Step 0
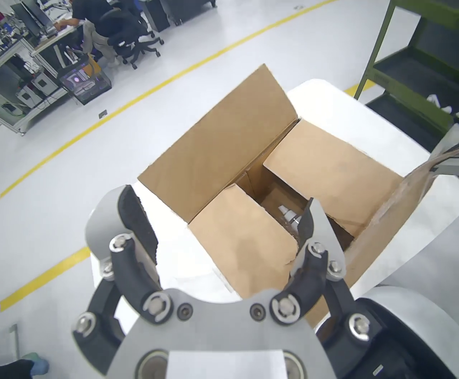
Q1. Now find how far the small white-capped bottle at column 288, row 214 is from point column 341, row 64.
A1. It comes to 184.2 cm.

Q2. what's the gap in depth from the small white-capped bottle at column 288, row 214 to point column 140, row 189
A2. Depth difference is 15.8 cm.

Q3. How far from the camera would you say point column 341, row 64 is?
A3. Point column 341, row 64 sits about 146.9 cm away.

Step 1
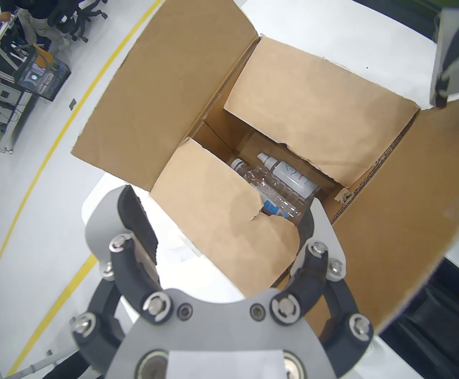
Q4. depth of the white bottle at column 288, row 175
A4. That's 34.2 cm.

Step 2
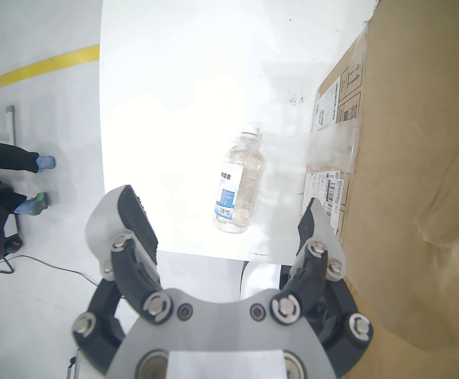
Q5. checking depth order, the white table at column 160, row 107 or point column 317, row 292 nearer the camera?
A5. Point column 317, row 292 is the nearer one.

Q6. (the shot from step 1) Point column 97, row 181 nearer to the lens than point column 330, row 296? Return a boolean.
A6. false

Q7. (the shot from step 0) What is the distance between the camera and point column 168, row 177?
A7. Estimated at 29.1 cm.

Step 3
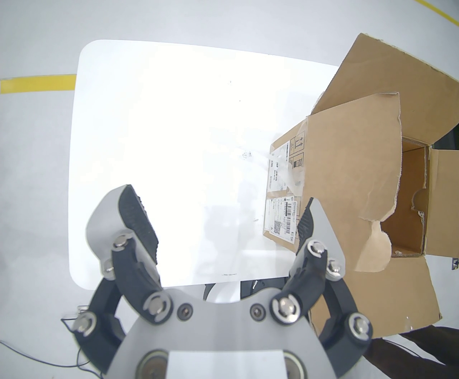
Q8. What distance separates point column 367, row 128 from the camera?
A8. Point column 367, row 128 sits about 21.1 cm away.

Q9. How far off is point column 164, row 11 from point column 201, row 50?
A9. 106.6 cm

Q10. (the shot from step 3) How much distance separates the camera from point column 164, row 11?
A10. The camera is 102.6 cm from point column 164, row 11.

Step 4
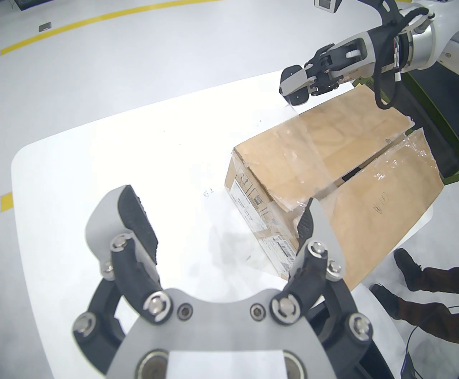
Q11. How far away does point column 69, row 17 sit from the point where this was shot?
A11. Close to 134.6 cm.

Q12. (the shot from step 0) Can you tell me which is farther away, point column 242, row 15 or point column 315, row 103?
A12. Point column 242, row 15 is further away.

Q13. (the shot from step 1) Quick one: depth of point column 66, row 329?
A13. The depth is 142.4 cm.

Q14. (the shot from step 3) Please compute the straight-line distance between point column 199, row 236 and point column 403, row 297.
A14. Close to 40.2 cm.

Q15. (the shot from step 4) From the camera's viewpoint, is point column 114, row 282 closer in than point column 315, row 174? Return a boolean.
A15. true

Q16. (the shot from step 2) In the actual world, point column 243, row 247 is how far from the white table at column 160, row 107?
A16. The distance is about 33.3 cm.

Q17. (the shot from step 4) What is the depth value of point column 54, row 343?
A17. About 27.9 cm.

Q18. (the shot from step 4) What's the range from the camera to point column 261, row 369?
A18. Depth: 5.0 cm.

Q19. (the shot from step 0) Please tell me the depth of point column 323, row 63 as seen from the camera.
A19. The camera is 152.9 cm from point column 323, row 63.

